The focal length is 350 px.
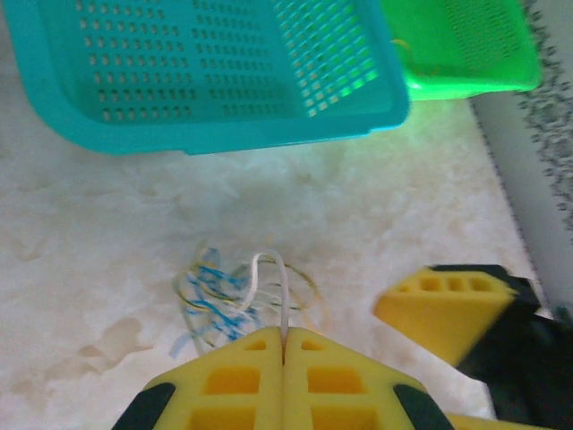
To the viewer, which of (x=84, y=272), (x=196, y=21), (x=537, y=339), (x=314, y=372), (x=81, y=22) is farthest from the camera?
(x=196, y=21)

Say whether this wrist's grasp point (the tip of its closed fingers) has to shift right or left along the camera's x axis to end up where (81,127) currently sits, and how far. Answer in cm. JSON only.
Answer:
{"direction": "left", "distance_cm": 8.9}

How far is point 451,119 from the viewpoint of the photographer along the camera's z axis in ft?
1.73

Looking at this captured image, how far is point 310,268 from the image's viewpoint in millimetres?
329

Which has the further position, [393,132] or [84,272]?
[393,132]

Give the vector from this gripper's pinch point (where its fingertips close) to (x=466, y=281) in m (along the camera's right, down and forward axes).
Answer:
(0.095, -0.001, 0.087)

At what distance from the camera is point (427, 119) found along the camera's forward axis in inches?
19.42

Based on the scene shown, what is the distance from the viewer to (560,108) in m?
0.54

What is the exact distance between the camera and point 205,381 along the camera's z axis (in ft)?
0.22

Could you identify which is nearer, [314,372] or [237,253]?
[314,372]

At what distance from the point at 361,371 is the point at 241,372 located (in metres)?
0.02

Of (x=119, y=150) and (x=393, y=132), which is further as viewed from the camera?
(x=393, y=132)

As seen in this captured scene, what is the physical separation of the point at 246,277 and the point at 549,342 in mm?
201

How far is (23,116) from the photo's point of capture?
0.23 meters

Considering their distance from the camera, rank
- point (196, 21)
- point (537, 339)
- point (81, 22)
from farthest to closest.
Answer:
point (196, 21) > point (81, 22) > point (537, 339)

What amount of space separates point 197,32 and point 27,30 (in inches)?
7.52

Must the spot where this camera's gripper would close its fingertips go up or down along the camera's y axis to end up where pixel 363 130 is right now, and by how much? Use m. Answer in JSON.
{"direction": "up", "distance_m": 0.097}

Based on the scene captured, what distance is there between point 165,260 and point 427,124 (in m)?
0.40

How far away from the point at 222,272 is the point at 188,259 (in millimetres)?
30

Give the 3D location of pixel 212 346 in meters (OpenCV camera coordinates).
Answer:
(-0.051, 0.097, 0.265)

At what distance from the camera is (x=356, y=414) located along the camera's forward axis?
60mm

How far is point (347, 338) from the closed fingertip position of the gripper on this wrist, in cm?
25.9

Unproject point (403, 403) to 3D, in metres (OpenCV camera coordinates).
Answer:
(0.021, 0.031, 0.059)

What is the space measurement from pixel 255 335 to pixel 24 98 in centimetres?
25.2

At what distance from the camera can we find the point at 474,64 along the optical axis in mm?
550

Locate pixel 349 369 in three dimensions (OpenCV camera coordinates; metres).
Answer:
(0.014, 0.031, 0.071)

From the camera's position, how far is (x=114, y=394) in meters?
0.23
